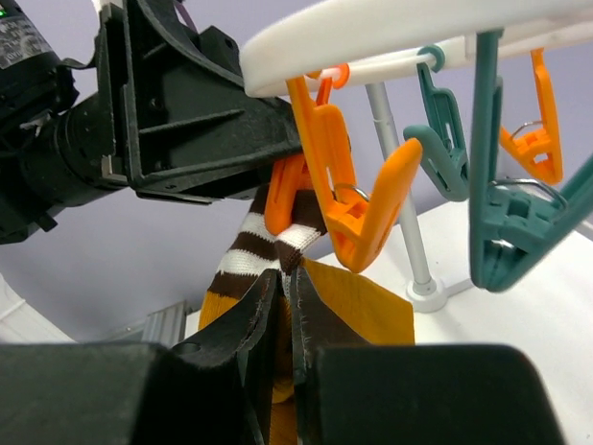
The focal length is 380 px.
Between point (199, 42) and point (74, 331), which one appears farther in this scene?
point (74, 331)

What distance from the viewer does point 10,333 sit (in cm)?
44.2

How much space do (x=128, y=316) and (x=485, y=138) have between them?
86.8cm

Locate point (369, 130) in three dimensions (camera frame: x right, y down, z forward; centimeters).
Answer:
(13.3, -16.6, 68.7)

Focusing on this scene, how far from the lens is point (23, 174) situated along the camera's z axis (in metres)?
0.25

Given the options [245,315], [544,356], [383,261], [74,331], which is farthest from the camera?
[74,331]

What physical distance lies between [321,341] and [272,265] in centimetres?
7.5

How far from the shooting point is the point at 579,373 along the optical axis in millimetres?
412

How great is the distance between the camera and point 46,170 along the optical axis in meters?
0.23

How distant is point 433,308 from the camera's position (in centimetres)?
53.7

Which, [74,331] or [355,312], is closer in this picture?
[355,312]

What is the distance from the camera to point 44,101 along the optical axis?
0.731ft

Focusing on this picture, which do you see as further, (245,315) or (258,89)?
(258,89)

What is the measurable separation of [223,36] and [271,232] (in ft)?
0.43

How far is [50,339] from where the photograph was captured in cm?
47.3

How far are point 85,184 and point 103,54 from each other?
88 mm

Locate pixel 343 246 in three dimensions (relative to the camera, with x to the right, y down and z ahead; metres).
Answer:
(0.015, 0.008, 0.121)

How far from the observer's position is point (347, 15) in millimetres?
84

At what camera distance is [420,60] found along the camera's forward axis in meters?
0.16

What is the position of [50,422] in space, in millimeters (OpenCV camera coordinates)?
(-20, 16, 30)

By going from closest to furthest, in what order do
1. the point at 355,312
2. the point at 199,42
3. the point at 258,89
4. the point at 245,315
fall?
1. the point at 245,315
2. the point at 258,89
3. the point at 355,312
4. the point at 199,42

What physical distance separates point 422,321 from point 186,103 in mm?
474

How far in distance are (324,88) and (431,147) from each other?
4.9 centimetres
